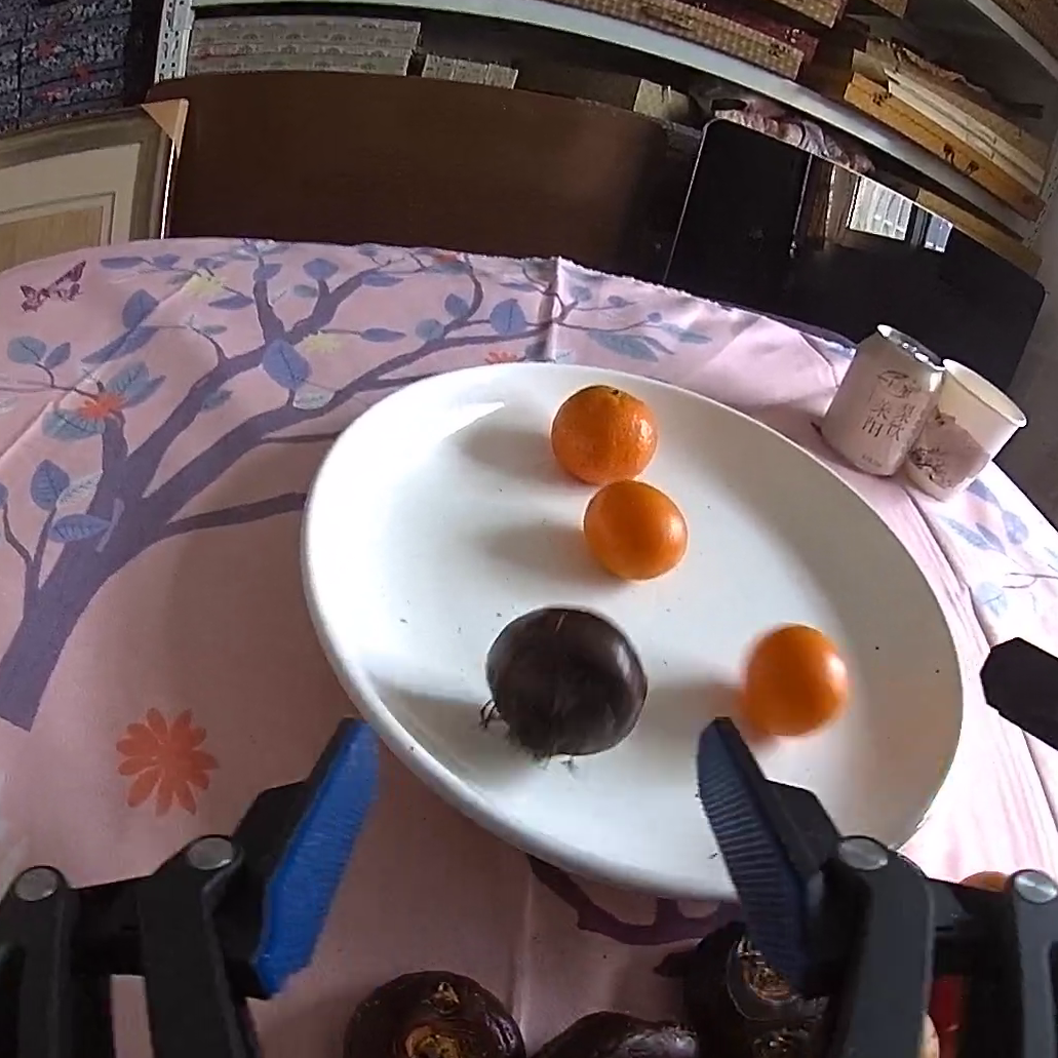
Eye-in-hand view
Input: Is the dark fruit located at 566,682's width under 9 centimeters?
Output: Yes
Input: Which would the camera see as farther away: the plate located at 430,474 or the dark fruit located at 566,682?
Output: The plate is the farther one.
